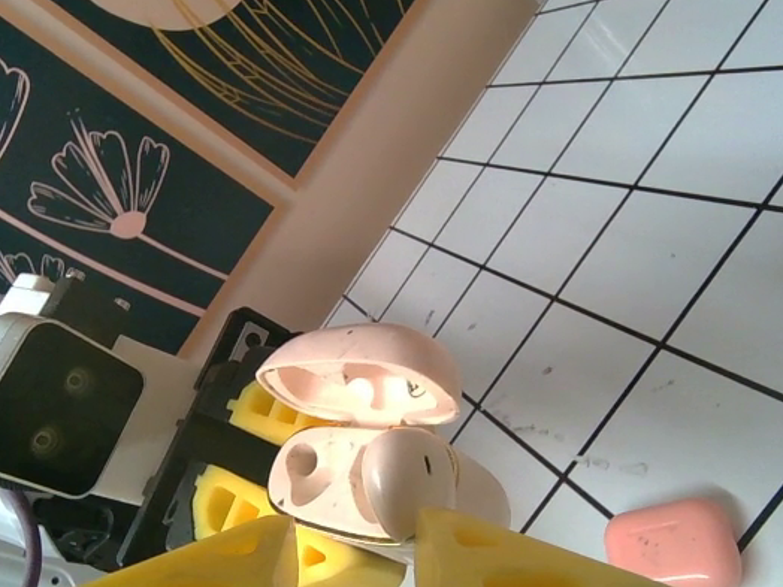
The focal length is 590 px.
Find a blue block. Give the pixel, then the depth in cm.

not in frame

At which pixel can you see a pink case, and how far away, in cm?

(x=673, y=545), 27.7 cm

